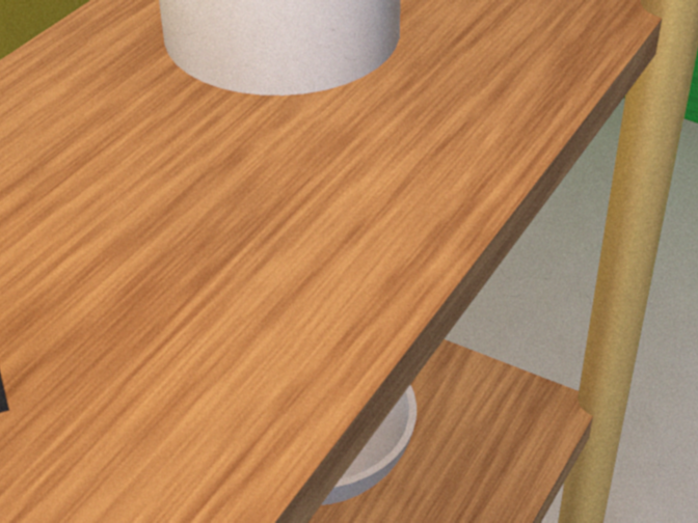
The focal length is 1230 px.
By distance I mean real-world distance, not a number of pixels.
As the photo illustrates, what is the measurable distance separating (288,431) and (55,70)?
168mm

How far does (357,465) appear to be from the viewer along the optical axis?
508 mm

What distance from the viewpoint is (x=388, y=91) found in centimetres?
37.2

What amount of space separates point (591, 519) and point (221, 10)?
0.331 metres

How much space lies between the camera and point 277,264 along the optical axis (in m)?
0.312

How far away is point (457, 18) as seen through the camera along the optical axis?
0.406 m

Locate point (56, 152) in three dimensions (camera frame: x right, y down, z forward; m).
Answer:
(-0.083, -0.031, 0.350)

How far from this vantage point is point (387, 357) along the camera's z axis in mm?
287

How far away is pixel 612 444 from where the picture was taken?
1.787ft

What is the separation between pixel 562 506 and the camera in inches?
23.04

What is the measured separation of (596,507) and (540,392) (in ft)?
0.235

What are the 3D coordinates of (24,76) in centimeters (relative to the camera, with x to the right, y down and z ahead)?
(-10.0, -5.7, 38.1)

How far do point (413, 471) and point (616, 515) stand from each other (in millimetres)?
284

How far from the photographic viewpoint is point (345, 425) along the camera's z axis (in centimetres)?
27.1

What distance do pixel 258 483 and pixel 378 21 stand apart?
0.547 ft

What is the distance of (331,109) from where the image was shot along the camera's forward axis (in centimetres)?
36.5

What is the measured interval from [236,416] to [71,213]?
88 mm

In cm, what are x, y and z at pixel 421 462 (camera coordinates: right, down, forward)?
(3.0, 8.4, 51.4)

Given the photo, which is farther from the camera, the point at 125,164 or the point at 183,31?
the point at 183,31
